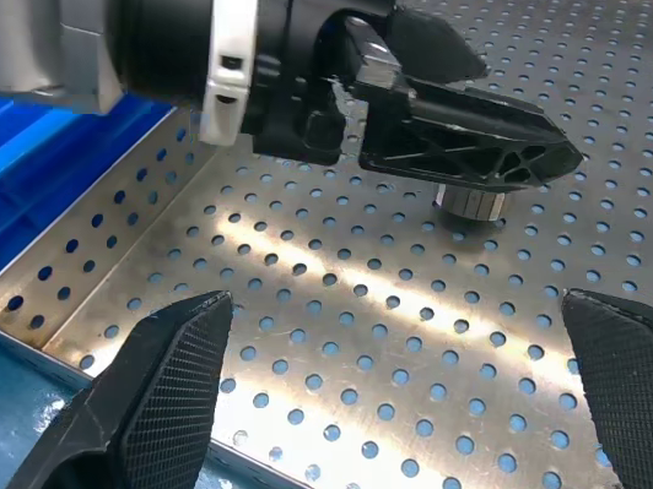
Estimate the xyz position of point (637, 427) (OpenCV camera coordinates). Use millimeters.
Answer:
(50, 29, 75)

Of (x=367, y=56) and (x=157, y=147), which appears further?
(x=157, y=147)

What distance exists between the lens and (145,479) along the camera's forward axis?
0.066m

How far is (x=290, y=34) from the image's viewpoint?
14.0cm

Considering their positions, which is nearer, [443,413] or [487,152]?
[487,152]

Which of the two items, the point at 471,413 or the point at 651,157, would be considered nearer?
the point at 471,413

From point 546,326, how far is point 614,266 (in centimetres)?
5.5

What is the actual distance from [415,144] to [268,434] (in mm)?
134

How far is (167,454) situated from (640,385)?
0.074 metres

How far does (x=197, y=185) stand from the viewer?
292 mm

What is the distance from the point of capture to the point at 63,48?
0.122m

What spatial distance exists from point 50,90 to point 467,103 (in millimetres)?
116

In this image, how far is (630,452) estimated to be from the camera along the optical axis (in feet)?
0.251

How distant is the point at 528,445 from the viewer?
19.4cm

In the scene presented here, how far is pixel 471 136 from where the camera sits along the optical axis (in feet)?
0.482

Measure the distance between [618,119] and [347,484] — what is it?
11.15 inches

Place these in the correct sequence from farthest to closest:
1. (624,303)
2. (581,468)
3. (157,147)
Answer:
(157,147) → (581,468) → (624,303)

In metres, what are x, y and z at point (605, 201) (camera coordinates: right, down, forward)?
(0.159, -0.025, 0.271)

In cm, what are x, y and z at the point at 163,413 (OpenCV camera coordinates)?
(-2.4, 2.5, 7.1)

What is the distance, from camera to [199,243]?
266 mm

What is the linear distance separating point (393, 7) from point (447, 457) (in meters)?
0.169

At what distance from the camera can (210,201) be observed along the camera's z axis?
0.284 metres

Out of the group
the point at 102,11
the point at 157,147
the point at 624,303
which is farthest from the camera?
the point at 157,147
